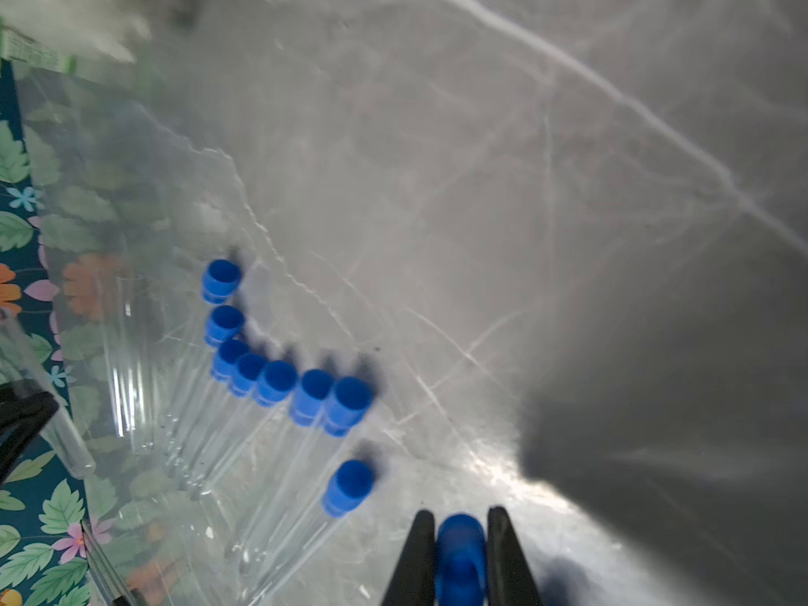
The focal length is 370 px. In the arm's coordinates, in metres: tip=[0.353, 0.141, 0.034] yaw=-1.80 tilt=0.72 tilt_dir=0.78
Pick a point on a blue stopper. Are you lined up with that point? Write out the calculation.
Blue stopper: pixel (458, 563)
Going straight down, the gripper lands at: (498, 489)
Error right in the picture ≈ 0.008 m (measured in the arm's xy plane; from this camera angle, the point appears left of the landing spot)
Error up in the picture ≈ 0.001 m
Picture right, in the arm's axes = (cos(yaw), sin(yaw)) = (cos(-1.80), sin(-1.80)) = (-0.227, -0.974)
Picture up, in the arm's axes = (-sin(yaw), cos(yaw)) = (0.974, -0.227)
Move = error right * picture right + error up * picture up = 0.008 * (-0.227, -0.974) + 0.001 * (0.974, -0.227) = (-0.001, -0.008) m
Goal = tip + move = (0.353, 0.141) + (-0.001, -0.008) = (0.352, 0.133) m
Length of the move = sqrt((-0.001)^2 + (-0.008)^2) = 0.008 m
Lined up (within 0.02 m)? 0.008 < 0.02, so yes
